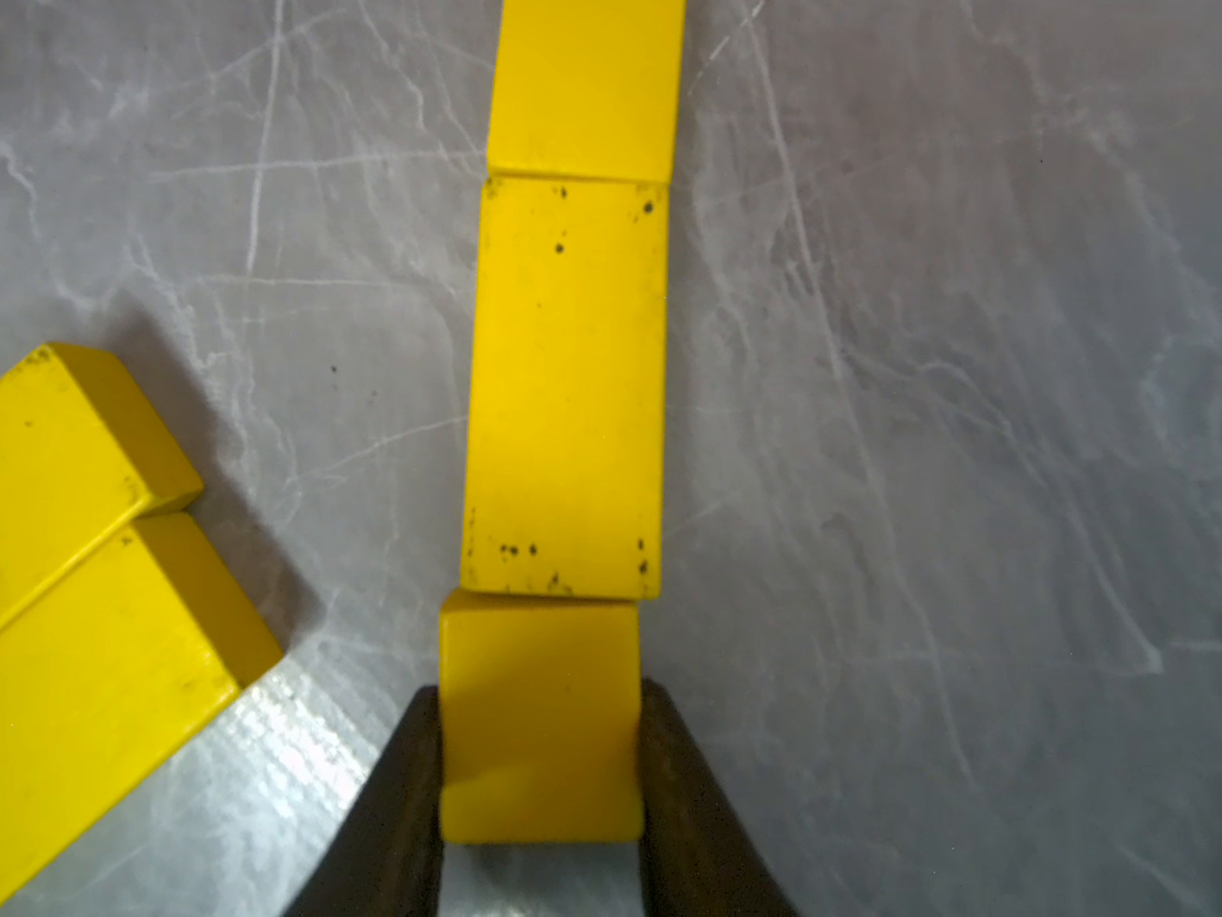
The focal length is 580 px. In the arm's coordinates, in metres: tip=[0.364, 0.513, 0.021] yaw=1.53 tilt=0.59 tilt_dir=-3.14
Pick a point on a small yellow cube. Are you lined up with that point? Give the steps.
Small yellow cube: pixel (541, 689)
Spot straight below the gripper: (547, 719)
Offset right in the picture ~ 0.000 m
Offset up in the picture ~ 0.008 m
Picture right, in the arm's axes = (cos(yaw), sin(yaw)) = (cos(1.53), sin(1.53)) = (0.041, 0.999)
Picture up, in the arm's axes = (-sin(yaw), cos(yaw)) = (-0.999, 0.041)
Move = offset right * picture right + offset up * picture up = 0.000 * (0.041, 0.999) + 0.008 * (-0.999, 0.041) = (-0.008, 0.000) m
Goal = tip + move = (0.364, 0.513) + (-0.008, 0.000) = (0.356, 0.513) m
Length of the move = sqrt((-0.008)**2 + 0.000**2) = 0.008 m
Lined up (within 0.02 m)? 0.008 < 0.02, so yes
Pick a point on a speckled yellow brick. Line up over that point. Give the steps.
Speckled yellow brick: pixel (567, 383)
Spot straight below the gripper: (547, 719)
Offset right in the picture ~ 0.003 m
Offset up in the picture ~ 0.050 m
Picture right, in the arm's axes = (cos(yaw), sin(yaw)) = (cos(1.53), sin(1.53)) = (0.041, 0.999)
Picture up, in the arm's axes = (-sin(yaw), cos(yaw)) = (-0.999, 0.041)
Move = offset right * picture right + offset up * picture up = 0.003 * (0.041, 0.999) + 0.050 * (-0.999, 0.041) = (-0.050, 0.005) m
Goal = tip + move = (0.364, 0.513) + (-0.050, 0.005) = (0.314, 0.518) m
Length of the move = sqrt((-0.050)**2 + 0.005**2) = 0.050 m
Lined up before moving (within 0.02 m)? 0.050 >= 0.02, so no
